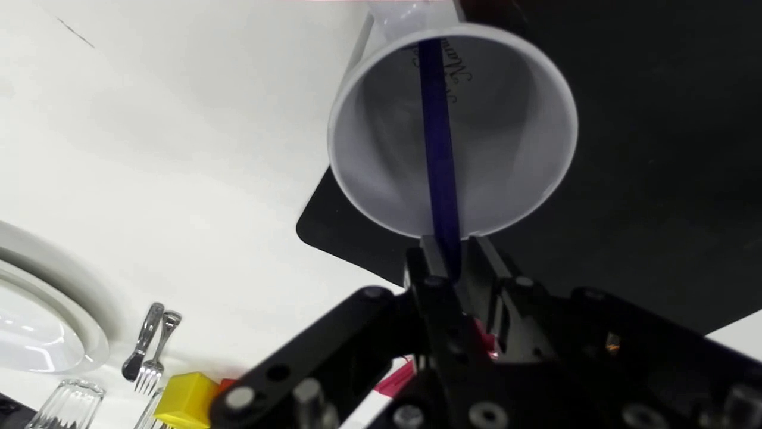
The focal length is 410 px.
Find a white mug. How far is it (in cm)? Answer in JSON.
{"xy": [512, 108], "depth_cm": 20.3}
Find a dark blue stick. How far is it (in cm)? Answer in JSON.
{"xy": [440, 162], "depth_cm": 16.7}
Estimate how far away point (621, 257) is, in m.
0.310
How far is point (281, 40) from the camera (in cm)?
22.6
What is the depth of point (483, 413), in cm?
7.1
